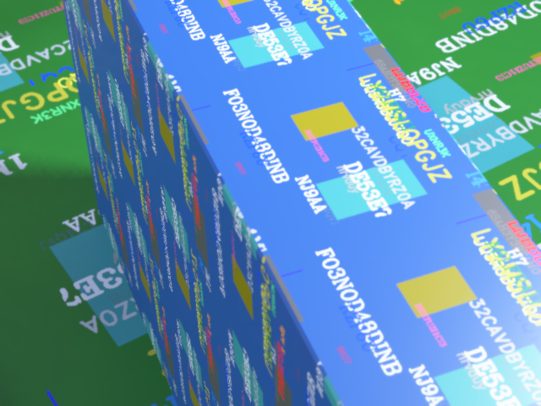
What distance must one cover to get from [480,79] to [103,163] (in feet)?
0.765

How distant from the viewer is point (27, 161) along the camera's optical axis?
60.4 cm

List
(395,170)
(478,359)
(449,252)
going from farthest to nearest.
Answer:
(395,170) > (449,252) > (478,359)

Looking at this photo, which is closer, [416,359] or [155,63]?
[416,359]

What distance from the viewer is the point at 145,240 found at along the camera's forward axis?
0.451 m

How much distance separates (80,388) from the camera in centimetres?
50.1

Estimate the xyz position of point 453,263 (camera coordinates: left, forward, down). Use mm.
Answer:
(-42, 276, 14)

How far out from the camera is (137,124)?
15.62 inches

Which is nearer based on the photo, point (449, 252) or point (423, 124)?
point (449, 252)

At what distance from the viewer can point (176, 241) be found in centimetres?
38.6

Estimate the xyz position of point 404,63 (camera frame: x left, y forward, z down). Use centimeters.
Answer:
(-7.3, 65.6, -7.6)

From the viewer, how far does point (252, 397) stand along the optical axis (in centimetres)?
33.5

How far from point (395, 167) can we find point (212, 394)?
0.133m

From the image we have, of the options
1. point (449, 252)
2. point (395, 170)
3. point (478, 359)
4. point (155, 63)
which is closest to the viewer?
point (478, 359)

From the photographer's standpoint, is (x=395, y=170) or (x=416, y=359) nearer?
(x=416, y=359)

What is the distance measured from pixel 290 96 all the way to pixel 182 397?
0.188m

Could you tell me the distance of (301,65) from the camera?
1.087ft

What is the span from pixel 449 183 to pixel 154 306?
0.209m

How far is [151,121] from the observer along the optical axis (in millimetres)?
369

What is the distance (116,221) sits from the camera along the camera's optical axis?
0.520 m

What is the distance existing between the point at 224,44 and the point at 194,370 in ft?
0.436

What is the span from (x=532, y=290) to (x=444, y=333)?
0.024 m

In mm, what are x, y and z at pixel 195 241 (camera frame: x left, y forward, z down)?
(22, 353, 11)
